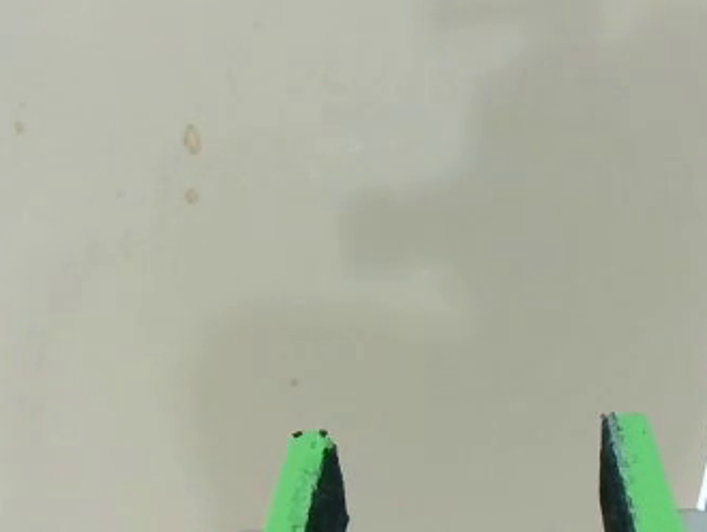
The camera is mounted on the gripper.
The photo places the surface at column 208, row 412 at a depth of 13.1 inches.
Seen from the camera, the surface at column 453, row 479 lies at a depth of 13.1 inches.
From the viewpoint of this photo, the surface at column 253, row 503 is 13.7 inches away.
